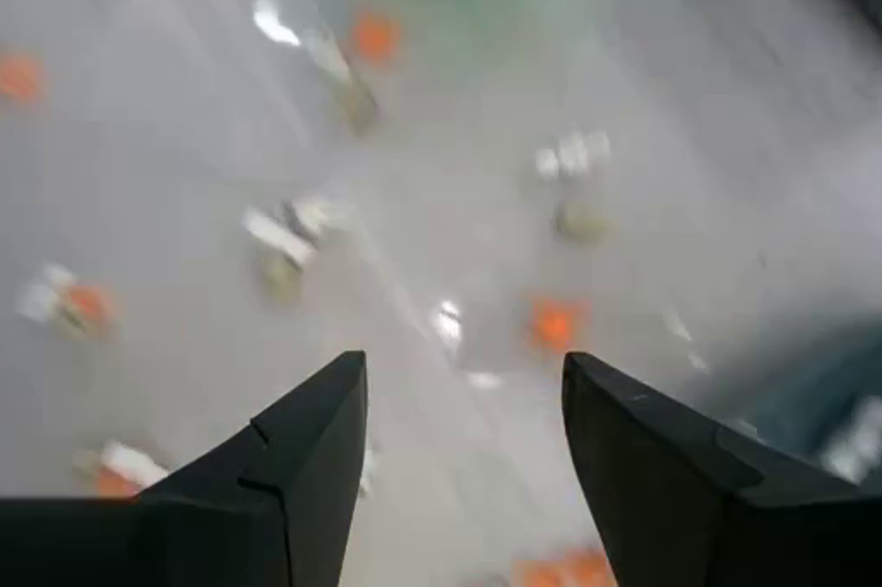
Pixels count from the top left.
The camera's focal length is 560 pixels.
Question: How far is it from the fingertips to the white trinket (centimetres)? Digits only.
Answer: 20.7

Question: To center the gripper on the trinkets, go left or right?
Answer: right

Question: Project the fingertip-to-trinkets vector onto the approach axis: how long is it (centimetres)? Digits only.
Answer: 14.4

